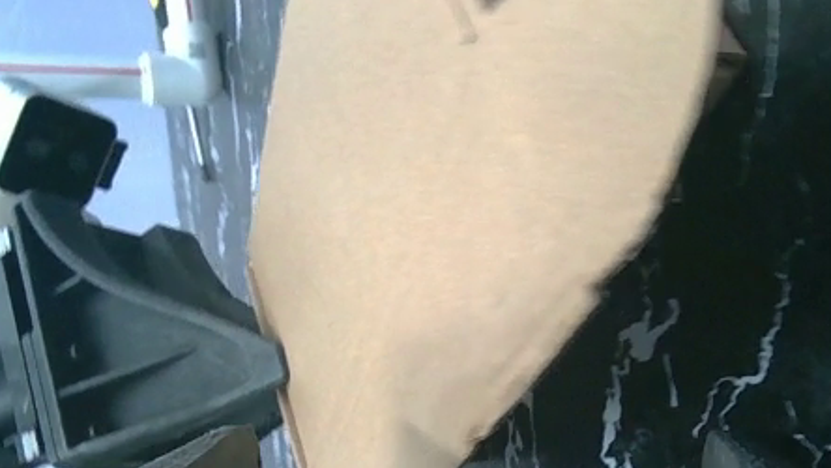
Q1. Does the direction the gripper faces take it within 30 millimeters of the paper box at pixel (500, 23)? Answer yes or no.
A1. No

